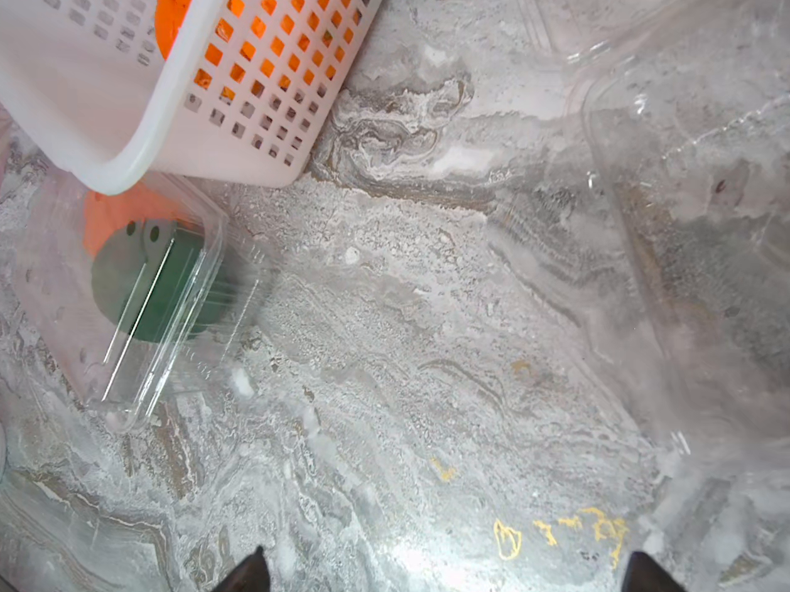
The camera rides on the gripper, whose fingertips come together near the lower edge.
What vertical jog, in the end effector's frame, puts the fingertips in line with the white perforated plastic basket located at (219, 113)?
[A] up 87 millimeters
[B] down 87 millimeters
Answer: A
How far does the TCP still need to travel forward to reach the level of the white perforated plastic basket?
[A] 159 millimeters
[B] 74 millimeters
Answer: A
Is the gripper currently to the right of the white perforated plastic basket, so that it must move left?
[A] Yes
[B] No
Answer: A
